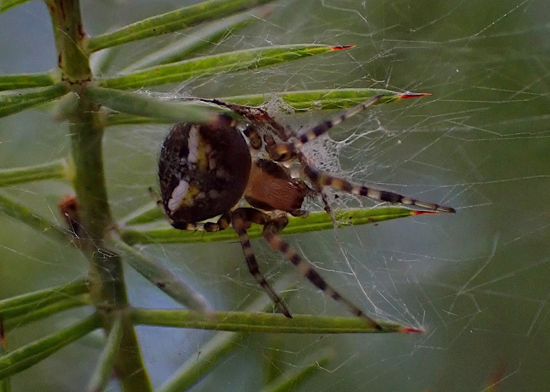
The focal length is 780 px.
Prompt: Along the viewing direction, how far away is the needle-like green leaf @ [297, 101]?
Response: 28 mm

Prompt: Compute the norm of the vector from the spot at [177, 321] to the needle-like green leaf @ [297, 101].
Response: 9 mm

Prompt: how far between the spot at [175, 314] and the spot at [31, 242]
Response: 16 mm

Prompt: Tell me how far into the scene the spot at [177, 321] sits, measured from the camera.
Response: 27 mm

